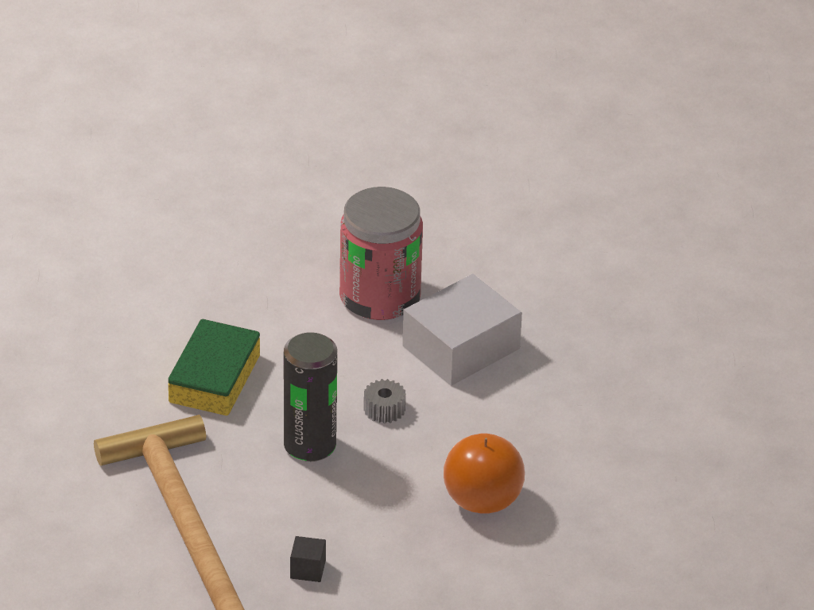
depth of the hammer located at (176,495)
Give it in feet. Reply in plain English.
=> The depth is 10.8 feet.
how far is the box located at (462,329) from pixel (266,554) in real life
Give it in feet. Reply in plain English.
=> 1.1 feet or so.
Any idea how far the cube located at (308,558) is from the gear located at (385,401), in feet? Reply in plain English.
=> The distance is about 0.8 feet.
the depth at pixel (509,466), in feet? Reply in plain English.
=> Roughly 10.8 feet from the viewpoint.
What's the length of the vector from pixel (389,312) to the hammer located at (176,495), in feet? Reply in plain English.
=> About 1.2 feet apart.
Give an estimate of the distance between pixel (711,460) and pixel (587,191). Give it in feet. Reply in plain English.
=> Approximately 1.4 feet.
Distance of the box located at (462,329) from the lens, in feet? Reply in plain English.
=> Somewhere near 11.3 feet.
